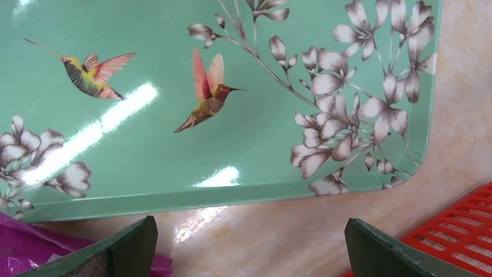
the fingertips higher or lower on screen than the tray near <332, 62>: lower
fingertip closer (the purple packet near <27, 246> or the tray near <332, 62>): the purple packet
